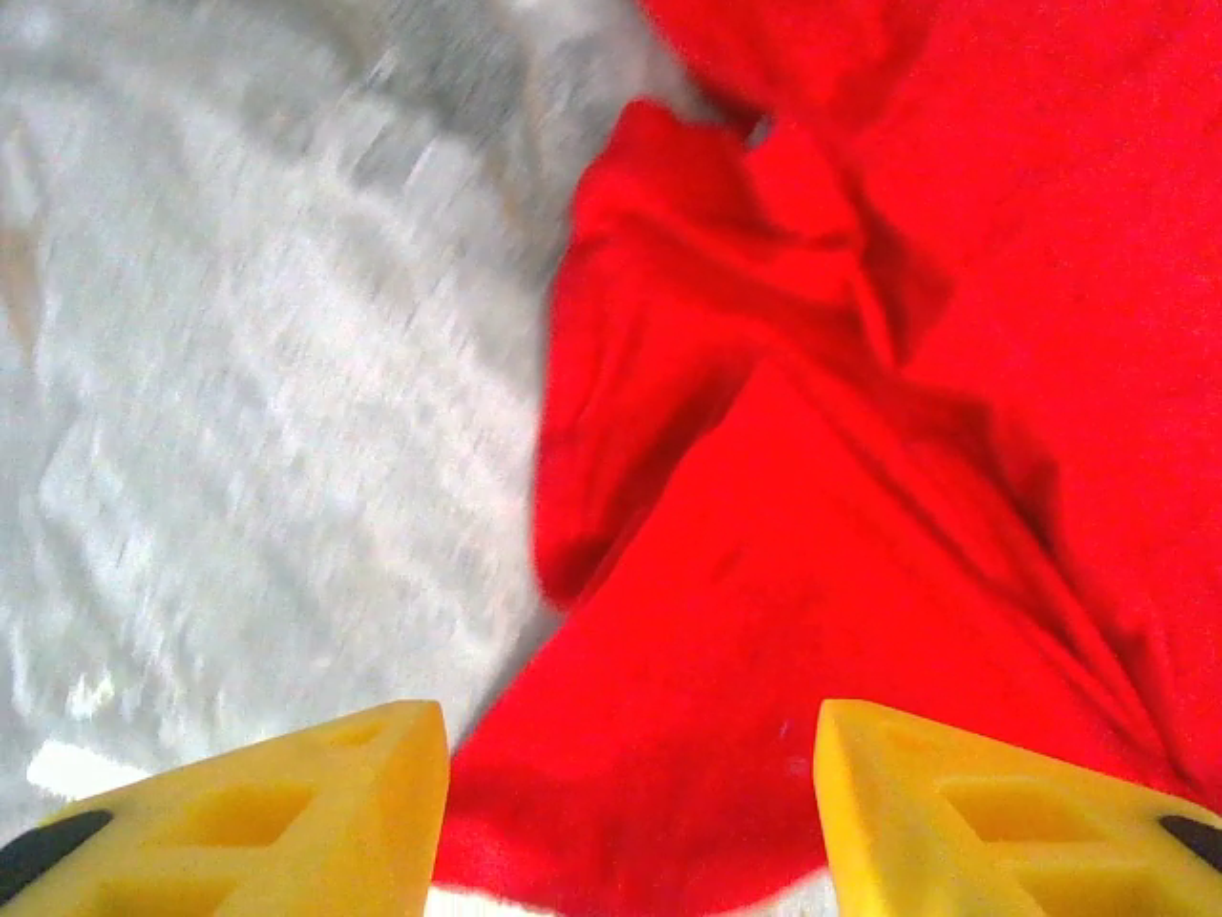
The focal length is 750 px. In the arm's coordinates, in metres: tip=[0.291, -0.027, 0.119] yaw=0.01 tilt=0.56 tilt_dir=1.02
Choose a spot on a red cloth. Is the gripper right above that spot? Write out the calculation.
Red cloth: at (881, 440)
Going straight down, the gripper lands at: (501, 601)
Offset right in the picture ≈ 0.095 m
Offset up in the picture ≈ 0.041 m
Picture right, in the arm's axes = (cos(yaw), sin(yaw)) = (cos(0.01), sin(0.01)) = (1.000, 0.010)
Picture up, in the arm's axes = (-sin(yaw), cos(yaw)) = (-0.010, 1.000)
Move = offset right * picture right + offset up * picture up = 0.095 * (1.000, 0.010) + 0.041 * (-0.010, 1.000) = (0.095, 0.042) m
Target = tip + move = (0.291, -0.027) + (0.095, 0.042) = (0.386, 0.015) m
Length of the move = sqrt(0.095^2 + 0.042^2) = 0.104 m
Lined up (within 0.02 m)? 0.104 >= 0.02, so no
